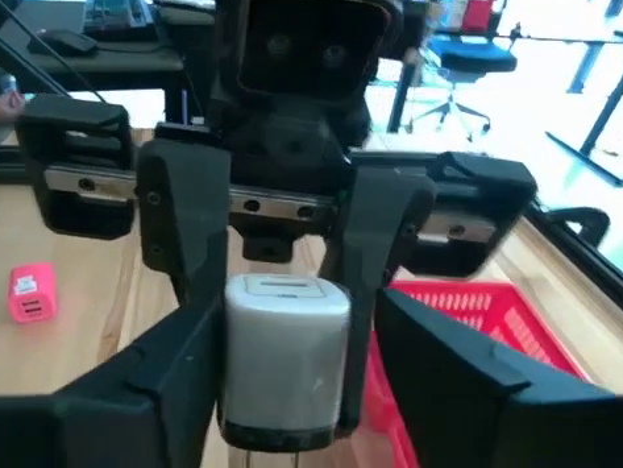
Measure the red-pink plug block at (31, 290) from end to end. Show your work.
True size ≈ 5.0 cm
Edge pixels: (30, 264), (33, 321)
Size in the image = √((33 − 30)² + (321 − 264)²) = 57 px
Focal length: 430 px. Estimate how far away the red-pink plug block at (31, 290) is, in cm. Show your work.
Distance from the camera = focal length × true size / size in the image = 430 × 5.0 / 57 = 37.7 cm
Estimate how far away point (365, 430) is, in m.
0.315
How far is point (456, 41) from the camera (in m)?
2.747
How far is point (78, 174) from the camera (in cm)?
15.5
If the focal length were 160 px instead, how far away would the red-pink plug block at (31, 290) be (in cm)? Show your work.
Distance from the camera = focal length × true size / size in the image = 160 × 5.0 / 57 = 14.0 cm
